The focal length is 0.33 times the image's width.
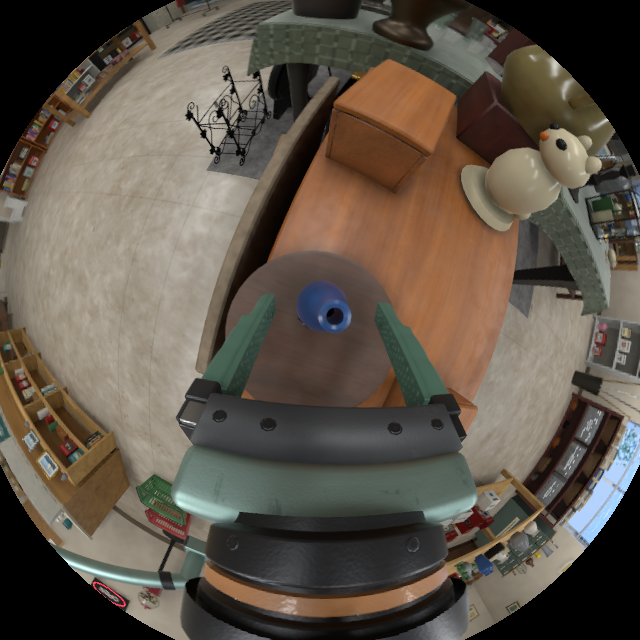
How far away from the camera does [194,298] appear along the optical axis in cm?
89.4

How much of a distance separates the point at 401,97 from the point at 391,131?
0.066 m

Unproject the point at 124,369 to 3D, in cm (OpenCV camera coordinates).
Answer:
(-123.7, 31.3, 90.6)

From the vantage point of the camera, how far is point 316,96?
8.70 inches

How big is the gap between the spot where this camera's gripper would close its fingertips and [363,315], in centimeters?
9.8

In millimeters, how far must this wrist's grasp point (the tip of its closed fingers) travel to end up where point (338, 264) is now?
88

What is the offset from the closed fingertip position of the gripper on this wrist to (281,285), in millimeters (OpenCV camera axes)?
(-50, -30, 73)

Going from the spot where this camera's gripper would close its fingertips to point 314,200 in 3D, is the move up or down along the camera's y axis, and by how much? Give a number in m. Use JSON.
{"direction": "up", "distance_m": 0.141}

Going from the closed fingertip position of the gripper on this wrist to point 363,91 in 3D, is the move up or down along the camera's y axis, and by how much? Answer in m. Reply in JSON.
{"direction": "up", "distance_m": 0.227}

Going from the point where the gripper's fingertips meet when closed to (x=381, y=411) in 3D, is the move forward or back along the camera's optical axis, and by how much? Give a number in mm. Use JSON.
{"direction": "back", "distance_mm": 108}

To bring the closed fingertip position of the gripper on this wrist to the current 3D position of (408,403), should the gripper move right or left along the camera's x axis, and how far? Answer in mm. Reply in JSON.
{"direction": "right", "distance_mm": 38}

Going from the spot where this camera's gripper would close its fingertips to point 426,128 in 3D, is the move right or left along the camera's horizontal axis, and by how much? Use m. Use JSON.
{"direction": "right", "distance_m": 0.103}

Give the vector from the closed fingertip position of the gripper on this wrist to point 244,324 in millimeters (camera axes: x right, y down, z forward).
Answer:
(-49, 13, -49)

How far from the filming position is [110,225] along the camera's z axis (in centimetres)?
78.5

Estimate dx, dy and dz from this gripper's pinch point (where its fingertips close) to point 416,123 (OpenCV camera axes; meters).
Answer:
(0.092, -0.188, -0.037)

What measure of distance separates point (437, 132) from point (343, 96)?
103 mm

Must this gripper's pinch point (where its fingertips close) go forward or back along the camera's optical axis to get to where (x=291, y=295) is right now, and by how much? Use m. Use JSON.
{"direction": "forward", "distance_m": 0.078}

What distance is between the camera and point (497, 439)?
1.167 meters

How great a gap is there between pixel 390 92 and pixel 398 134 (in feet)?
0.234

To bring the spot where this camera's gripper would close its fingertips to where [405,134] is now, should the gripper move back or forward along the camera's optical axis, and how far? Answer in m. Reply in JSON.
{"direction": "back", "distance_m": 0.034}
